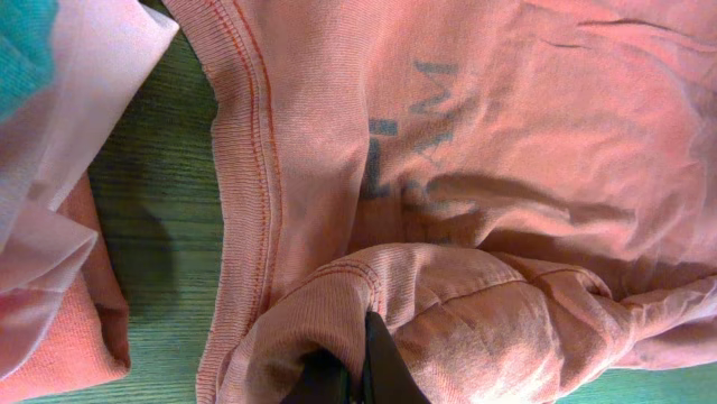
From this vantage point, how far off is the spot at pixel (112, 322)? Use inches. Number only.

5.2

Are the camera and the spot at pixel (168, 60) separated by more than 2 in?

Yes

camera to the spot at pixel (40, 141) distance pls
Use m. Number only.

0.079

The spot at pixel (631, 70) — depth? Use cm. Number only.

21.5

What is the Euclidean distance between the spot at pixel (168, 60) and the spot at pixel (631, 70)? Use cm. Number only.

24.8

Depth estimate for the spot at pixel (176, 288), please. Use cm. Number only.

14.7

